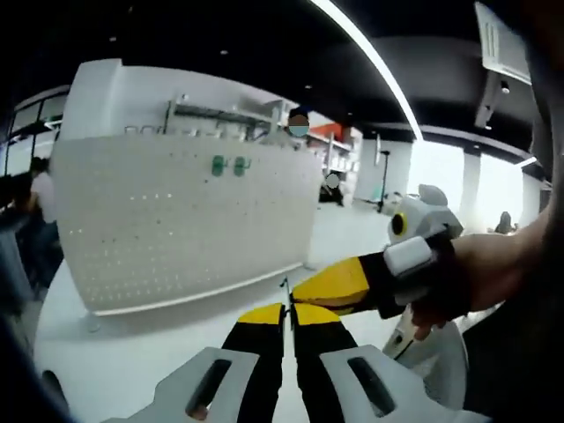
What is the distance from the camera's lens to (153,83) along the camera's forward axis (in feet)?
5.466

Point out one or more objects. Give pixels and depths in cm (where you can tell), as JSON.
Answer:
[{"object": "thin metal hook", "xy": [285, 290]}, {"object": "pegboard", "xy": [177, 219], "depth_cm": 33.5}]

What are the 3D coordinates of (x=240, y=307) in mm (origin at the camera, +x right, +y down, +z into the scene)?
(-106, 220, 398)

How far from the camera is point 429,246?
0.102 m

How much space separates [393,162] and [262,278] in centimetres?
577.2

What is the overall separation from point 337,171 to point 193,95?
345.2 centimetres

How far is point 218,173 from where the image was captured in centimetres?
37.2

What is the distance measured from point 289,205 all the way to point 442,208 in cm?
42.4

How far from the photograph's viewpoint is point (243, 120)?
263.9 cm

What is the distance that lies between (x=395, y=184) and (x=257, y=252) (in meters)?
5.532

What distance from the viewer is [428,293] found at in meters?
0.095

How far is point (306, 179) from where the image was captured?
0.556 metres

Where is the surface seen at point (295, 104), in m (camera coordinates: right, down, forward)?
(0.229, -2.330, 3.448)

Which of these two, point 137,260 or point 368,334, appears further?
point 368,334

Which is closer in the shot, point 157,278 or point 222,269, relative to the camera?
point 157,278

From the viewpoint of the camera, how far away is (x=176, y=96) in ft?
5.146

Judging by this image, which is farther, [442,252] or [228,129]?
[228,129]

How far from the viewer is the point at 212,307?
379 mm
